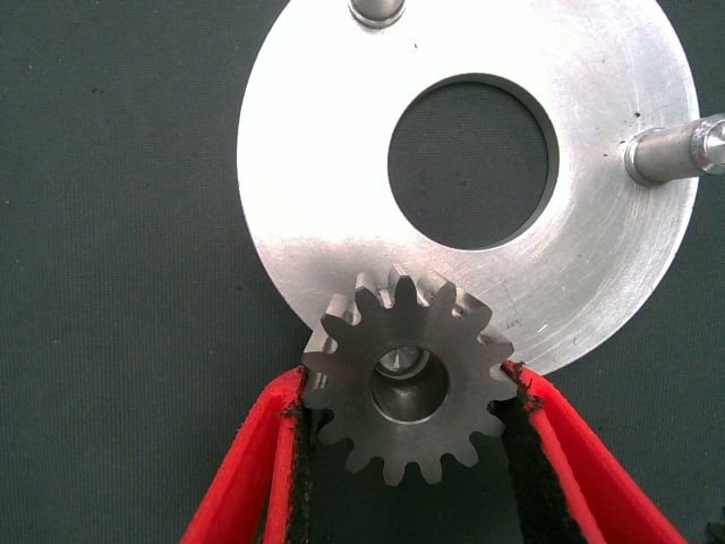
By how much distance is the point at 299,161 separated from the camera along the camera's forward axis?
0.125 meters

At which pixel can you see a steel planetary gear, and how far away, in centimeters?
(408,380), 9.1 centimeters

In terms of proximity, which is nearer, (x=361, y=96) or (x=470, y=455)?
(x=470, y=455)

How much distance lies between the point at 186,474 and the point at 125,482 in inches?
0.79

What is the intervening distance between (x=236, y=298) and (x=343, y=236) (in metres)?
0.039

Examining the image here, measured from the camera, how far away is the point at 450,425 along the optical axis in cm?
8.4

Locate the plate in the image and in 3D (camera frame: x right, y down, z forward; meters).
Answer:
[317, 170], at (-0.014, -0.032, 0.126)

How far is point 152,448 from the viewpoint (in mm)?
141

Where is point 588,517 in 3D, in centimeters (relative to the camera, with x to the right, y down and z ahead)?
(3.1, 3.3, 6.0)

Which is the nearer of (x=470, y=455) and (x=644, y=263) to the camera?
(x=470, y=455)

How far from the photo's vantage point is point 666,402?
5.76 inches

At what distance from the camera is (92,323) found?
135 mm

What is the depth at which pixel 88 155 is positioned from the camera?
0.129 meters

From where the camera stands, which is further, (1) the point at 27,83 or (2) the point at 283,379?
(1) the point at 27,83

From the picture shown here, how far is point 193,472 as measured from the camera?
0.469ft

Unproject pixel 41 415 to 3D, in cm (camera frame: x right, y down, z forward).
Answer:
(-10.4, 4.3, 13.8)

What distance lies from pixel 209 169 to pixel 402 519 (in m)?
0.130

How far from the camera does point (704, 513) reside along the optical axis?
0.499 feet

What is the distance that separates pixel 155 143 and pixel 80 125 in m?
0.022
